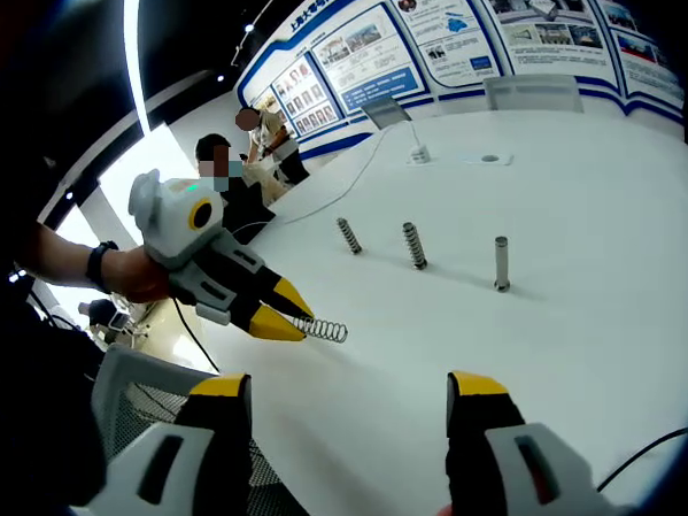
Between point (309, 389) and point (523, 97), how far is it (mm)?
1124 mm

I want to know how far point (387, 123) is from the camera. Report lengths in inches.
72 in

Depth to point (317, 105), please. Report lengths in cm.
282 cm

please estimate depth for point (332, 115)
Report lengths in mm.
2810 mm

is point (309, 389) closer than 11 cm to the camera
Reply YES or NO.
NO

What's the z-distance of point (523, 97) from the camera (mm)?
590 mm

